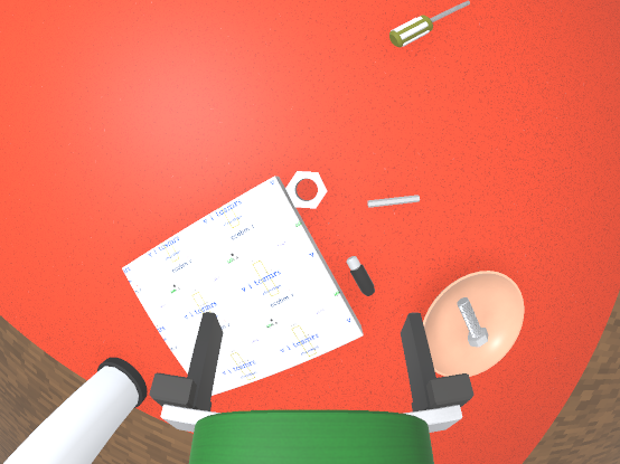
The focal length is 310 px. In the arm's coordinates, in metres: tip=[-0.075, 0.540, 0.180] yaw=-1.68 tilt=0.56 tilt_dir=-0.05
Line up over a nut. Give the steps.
Nut: at (297, 199)
Where the gripper would land: (319, 238)
Gap right in the image ≈ -0.024 m
Gap up in the image ≈ 0.046 m
Image right, in the arm's axes = (cos(yaw), sin(yaw)) = (cos(-1.68), sin(-1.68)) = (-0.109, -0.994)
Image up, in the arm's axes = (-sin(yaw), cos(yaw)) = (0.994, -0.109)
Move = gap right · image right + gap up · image up = -0.024 · (-0.109, -0.994) + 0.046 · (0.994, -0.109) = (0.048, 0.019) m
New position = tip + move = (-0.075, 0.540) + (0.048, 0.019) = (-0.027, 0.559) m
Length of the move = √(0.048² + 0.019²) = 0.052 m
Lined up already (within 0.02 m)? 0.052 ≥ 0.02, so no
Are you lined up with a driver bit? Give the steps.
Driver bit: at (393, 200)
Where the gripper would land: (319, 238)
Gap right in the image ≈ 0.083 m
Gap up in the image ≈ 0.044 m
Image right, in the arm's axes = (cos(yaw), sin(yaw)) = (cos(-1.68), sin(-1.68)) = (-0.109, -0.994)
Image up, in the arm's axes = (-sin(yaw), cos(yaw)) = (0.994, -0.109)
Move = gap right · image right + gap up · image up = 0.083 · (-0.109, -0.994) + 0.044 · (0.994, -0.109) = (0.035, -0.087) m
New position = tip + move = (-0.075, 0.540) + (0.035, -0.087) = (-0.040, 0.453) m
Length of the move = √(0.035² + (-0.087)²) = 0.094 m
Lined up (within 0.02 m)? 0.094 ≥ 0.02, so no
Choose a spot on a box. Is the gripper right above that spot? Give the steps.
Box: at (246, 289)
Where the gripper would land: (319, 238)
Gap right in the image ≈ -0.079 m
Gap up in the image ≈ -0.052 m
Image right, in the arm's axes = (cos(yaw), sin(yaw)) = (cos(-1.68), sin(-1.68)) = (-0.109, -0.994)
Image up, in the arm's axes = (-sin(yaw), cos(yaw)) = (0.994, -0.109)
Move = gap right · image right + gap up · image up = -0.079 · (-0.109, -0.994) + (-0.052) · (0.994, -0.109) = (-0.043, 0.084) m
New position = tip + move = (-0.075, 0.540) + (-0.043, 0.084) = (-0.118, 0.624) m
Length of the move = √((-0.043)² + 0.084²) = 0.094 m
Lined up (within 0.02 m)? 0.094 ≥ 0.02, so no
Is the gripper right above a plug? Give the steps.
Plug: at (360, 276)
Where the gripper would land: (319, 238)
Gap right in the image ≈ 0.047 m
Gap up in the image ≈ -0.039 m
Image right, in the arm's axes = (cos(yaw), sin(yaw)) = (cos(-1.68), sin(-1.68)) = (-0.109, -0.994)
Image up, in the arm's axes = (-sin(yaw), cos(yaw)) = (0.994, -0.109)
Move = gap right · image right + gap up · image up = 0.047 · (-0.109, -0.994) + (-0.039) · (0.994, -0.109) = (-0.044, -0.042) m
New position = tip + move = (-0.075, 0.540) + (-0.044, -0.042) = (-0.119, 0.498) m
Length of the move = √((-0.044)² + (-0.042)²) = 0.061 m
Lined up (within 0.02 m)? 0.061 ≥ 0.02, so no
